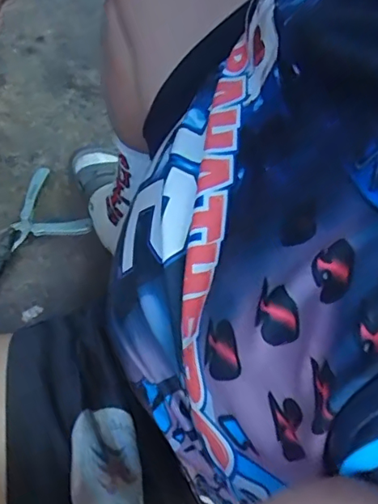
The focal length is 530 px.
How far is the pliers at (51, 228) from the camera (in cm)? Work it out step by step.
Opposite edges: (47, 168), (11, 252)
True span across the view ≈ 15.9 cm
Span in pixels = √((47 − 11)² + (252 − 168)²) = 91 px
Depth = focal length × true span ÷ span in pixels = 530 × 15.9 ÷ 91 = 92.6 cm
